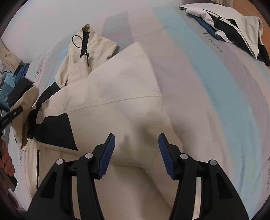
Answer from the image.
estimated depth of the bed sheet at pixel (x=211, y=84) - 20.5cm.
point (x=160, y=173) camera depth - 13.6cm.
foreground pick, point (x=156, y=85) vs point (x=75, y=93) - Point (x=156, y=85).
which nearer point (x=54, y=136) vs point (x=117, y=198) - Point (x=117, y=198).
estimated depth of point (x=170, y=85) - 21.9cm.
straight-line distance point (x=117, y=198) to point (x=54, y=136) - 21.0cm.
